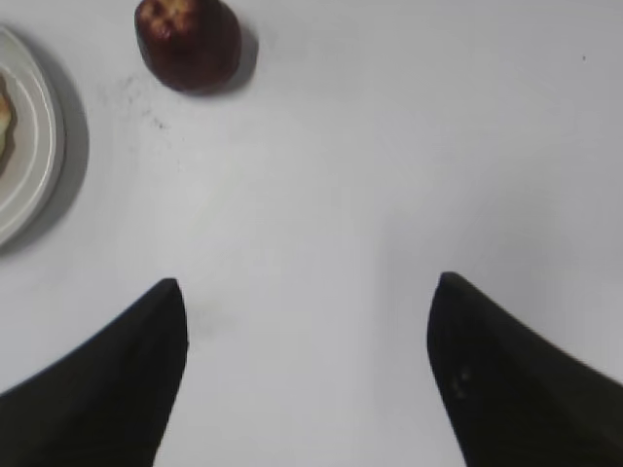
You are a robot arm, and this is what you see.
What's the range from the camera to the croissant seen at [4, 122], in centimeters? 35.6 cm
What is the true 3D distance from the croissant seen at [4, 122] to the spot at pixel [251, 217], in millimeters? 194 mm
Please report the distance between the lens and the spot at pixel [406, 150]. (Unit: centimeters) 36.7 cm
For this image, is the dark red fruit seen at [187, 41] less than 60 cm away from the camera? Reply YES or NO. YES
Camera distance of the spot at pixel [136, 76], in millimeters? 375 mm
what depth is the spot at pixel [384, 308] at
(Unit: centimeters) 36.9 cm
